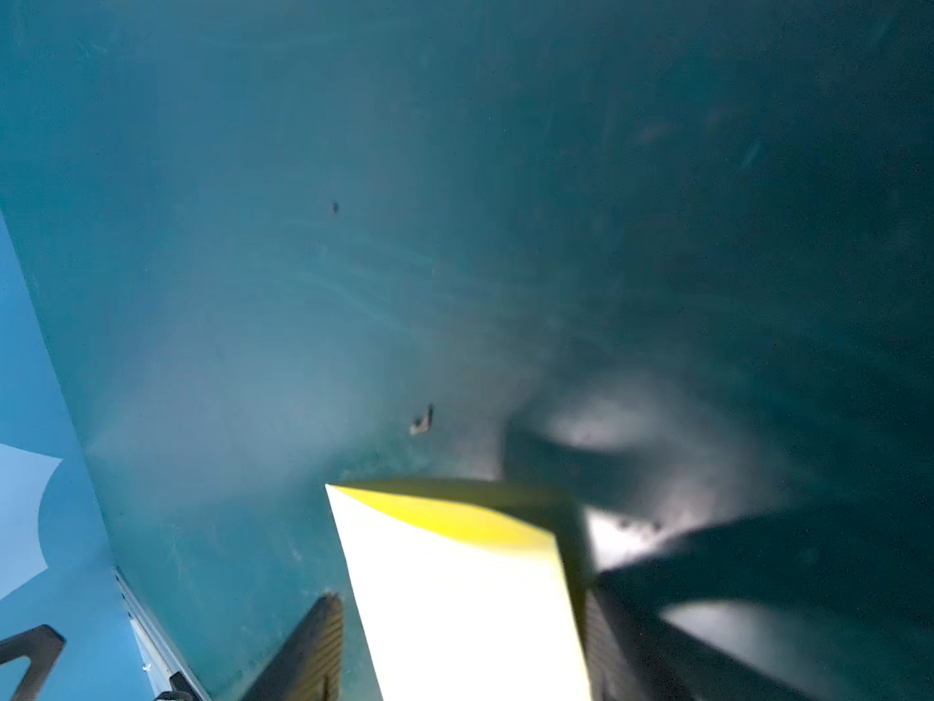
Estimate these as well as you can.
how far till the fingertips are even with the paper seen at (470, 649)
Around 1.3 cm forward.
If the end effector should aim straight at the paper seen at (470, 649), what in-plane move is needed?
0.5 cm right and 2.9 cm down in the gripper's frame.
